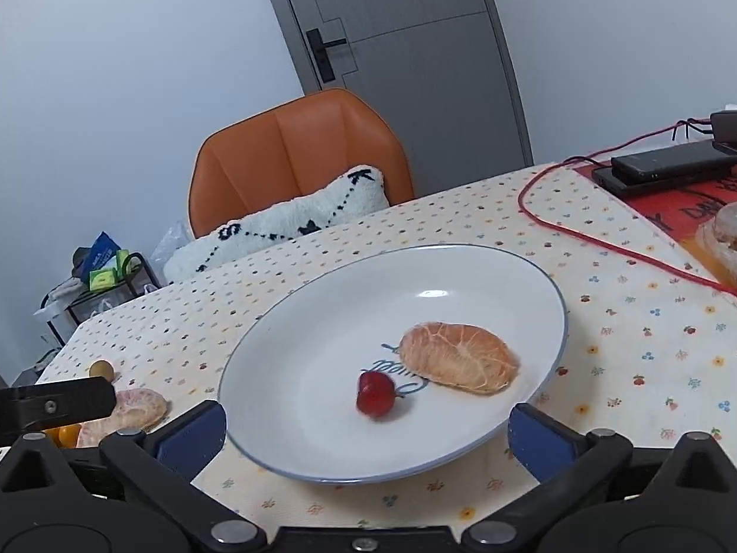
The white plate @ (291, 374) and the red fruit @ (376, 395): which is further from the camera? white plate
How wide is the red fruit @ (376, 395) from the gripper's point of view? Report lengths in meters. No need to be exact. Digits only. 0.02
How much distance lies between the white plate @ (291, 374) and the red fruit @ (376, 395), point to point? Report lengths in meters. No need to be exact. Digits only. 0.08
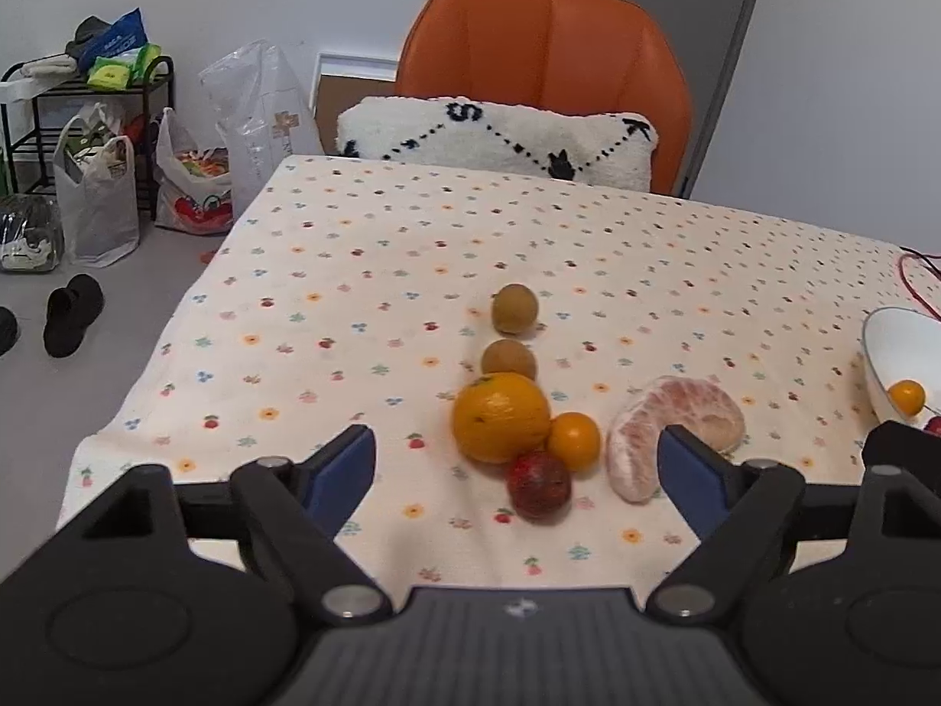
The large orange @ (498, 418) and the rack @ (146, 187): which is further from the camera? rack
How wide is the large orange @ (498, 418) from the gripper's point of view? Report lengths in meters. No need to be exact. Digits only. 0.04
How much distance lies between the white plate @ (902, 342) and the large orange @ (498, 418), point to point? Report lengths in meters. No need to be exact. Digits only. 0.32
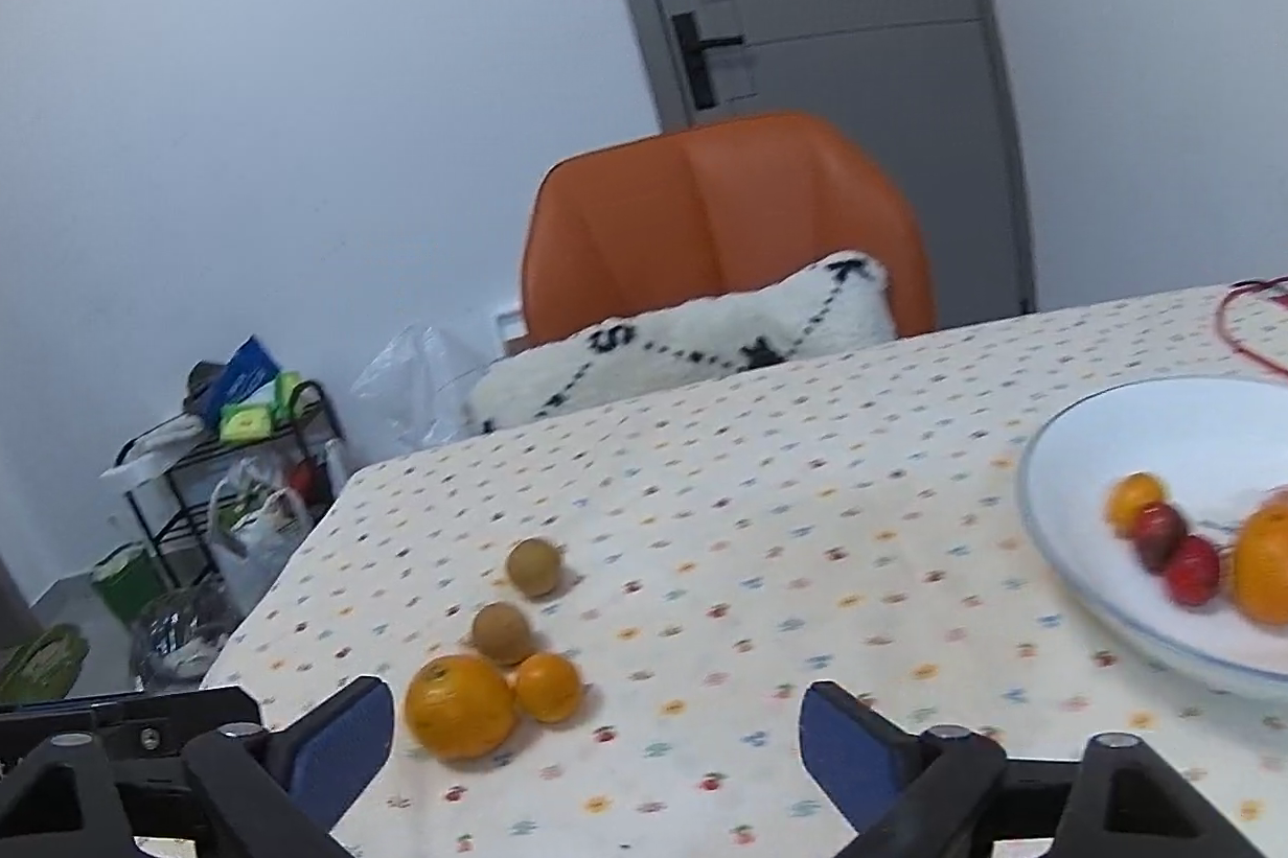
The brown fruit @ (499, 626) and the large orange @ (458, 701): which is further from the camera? brown fruit
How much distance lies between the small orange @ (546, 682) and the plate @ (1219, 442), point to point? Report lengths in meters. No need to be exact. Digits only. 0.32
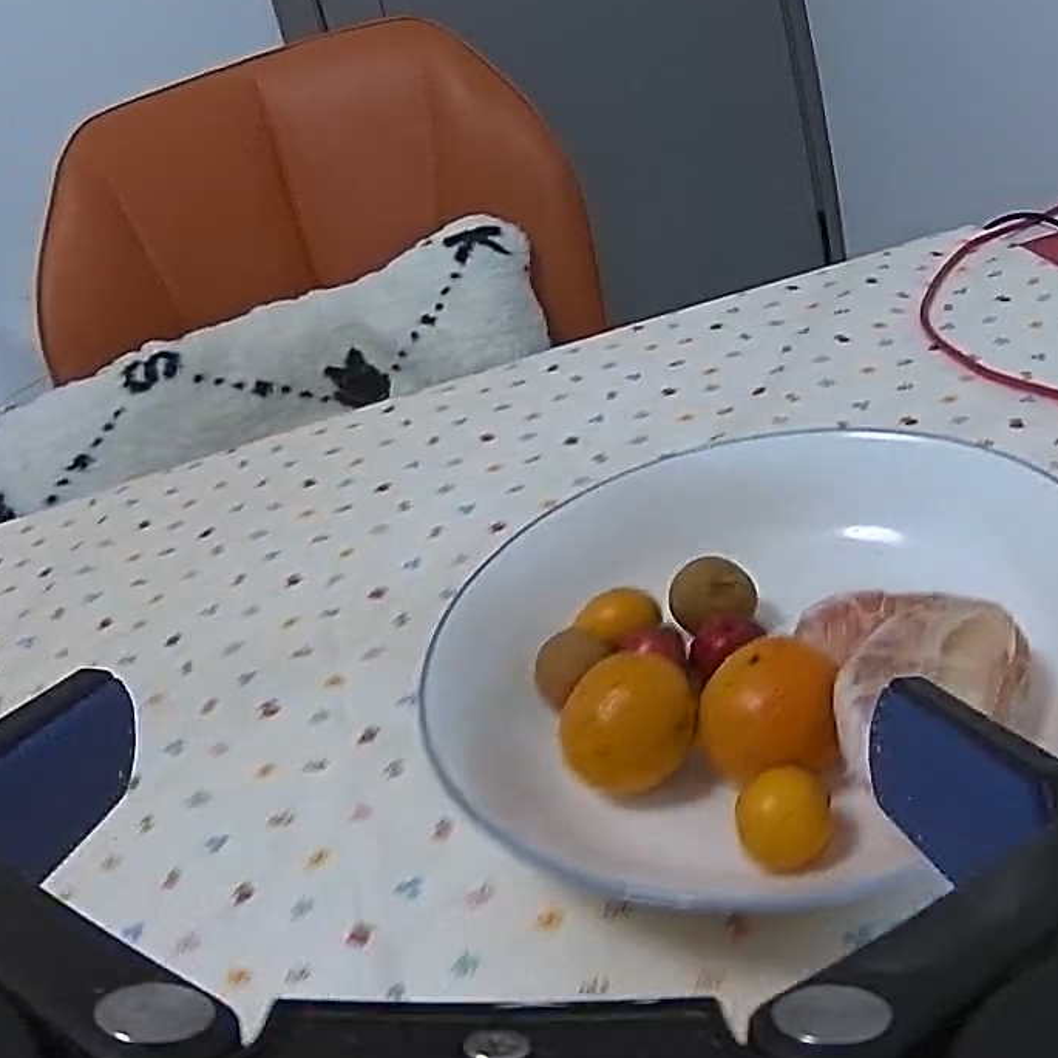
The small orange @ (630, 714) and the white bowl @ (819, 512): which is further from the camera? white bowl
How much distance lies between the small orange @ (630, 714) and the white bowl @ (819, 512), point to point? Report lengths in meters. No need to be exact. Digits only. 0.13
